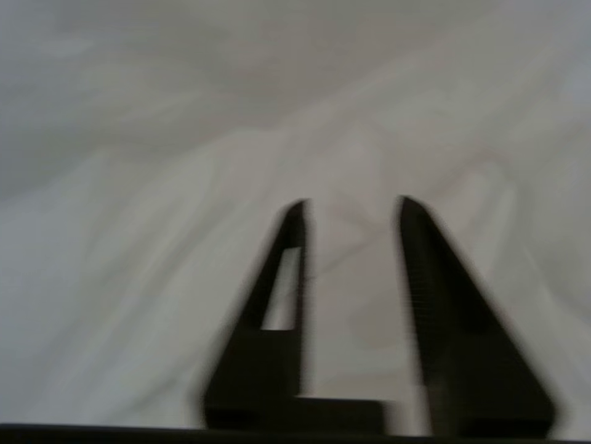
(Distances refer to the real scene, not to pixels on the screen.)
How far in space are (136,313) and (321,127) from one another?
0.142 m

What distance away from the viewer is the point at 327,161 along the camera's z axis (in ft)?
0.612

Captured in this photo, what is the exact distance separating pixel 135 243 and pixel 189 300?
0.138 ft

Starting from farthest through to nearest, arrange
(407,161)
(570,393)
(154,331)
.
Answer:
(154,331)
(407,161)
(570,393)

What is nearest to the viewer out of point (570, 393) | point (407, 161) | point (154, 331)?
point (570, 393)

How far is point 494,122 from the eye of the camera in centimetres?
17.4

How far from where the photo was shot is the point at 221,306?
0.724 feet

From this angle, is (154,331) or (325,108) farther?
(154,331)

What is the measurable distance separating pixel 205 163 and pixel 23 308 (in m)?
0.130

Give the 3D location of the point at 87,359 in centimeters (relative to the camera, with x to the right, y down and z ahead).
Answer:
(-11.9, 7.8, 23.4)

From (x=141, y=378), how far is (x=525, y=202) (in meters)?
0.223

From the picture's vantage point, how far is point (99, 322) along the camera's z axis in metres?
0.226

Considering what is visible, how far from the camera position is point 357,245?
0.644 feet

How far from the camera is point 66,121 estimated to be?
17.1 cm

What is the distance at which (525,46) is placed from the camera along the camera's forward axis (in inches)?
6.06

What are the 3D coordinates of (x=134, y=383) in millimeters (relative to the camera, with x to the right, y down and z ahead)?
(-93, 94, 235)

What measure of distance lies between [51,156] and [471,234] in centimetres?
18.9

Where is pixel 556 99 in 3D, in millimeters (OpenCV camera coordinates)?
(118, -55, 175)

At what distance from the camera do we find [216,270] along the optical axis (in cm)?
21.5

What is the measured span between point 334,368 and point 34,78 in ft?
0.574

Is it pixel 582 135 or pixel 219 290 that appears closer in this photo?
pixel 582 135

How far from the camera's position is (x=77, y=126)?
17.3cm

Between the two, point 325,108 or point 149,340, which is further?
point 149,340
